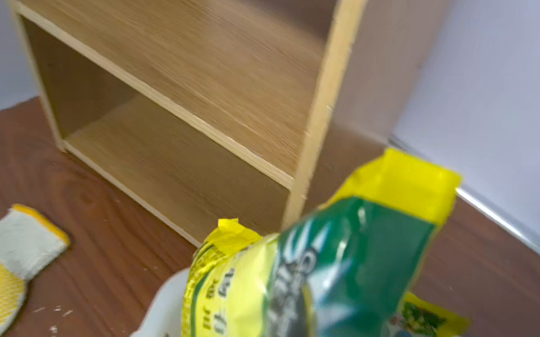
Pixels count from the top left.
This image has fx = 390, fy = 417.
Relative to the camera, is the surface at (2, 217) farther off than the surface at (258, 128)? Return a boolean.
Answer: True
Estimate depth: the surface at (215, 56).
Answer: 15.1 inches
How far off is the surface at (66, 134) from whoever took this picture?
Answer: 19.3 inches
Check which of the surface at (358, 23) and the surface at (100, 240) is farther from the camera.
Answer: The surface at (100, 240)
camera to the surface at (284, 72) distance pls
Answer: 15.2 inches
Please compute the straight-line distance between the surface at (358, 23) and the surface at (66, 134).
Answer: 16.6 inches
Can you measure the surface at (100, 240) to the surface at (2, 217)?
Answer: 4.4 inches
